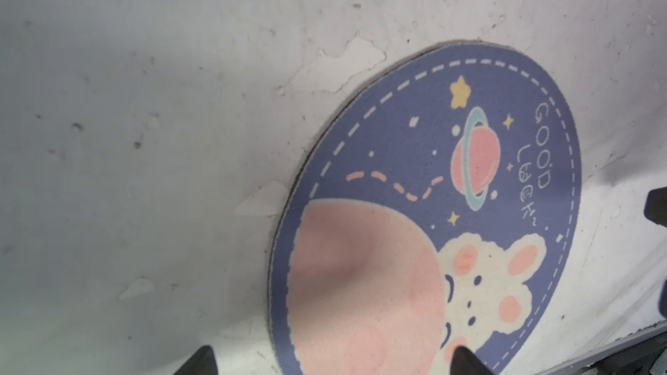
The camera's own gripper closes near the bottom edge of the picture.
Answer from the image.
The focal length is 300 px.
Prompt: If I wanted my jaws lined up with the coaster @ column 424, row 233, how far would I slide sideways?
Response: 1.5 in to the right.

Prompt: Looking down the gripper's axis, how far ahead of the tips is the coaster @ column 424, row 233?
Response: 2.0 in.

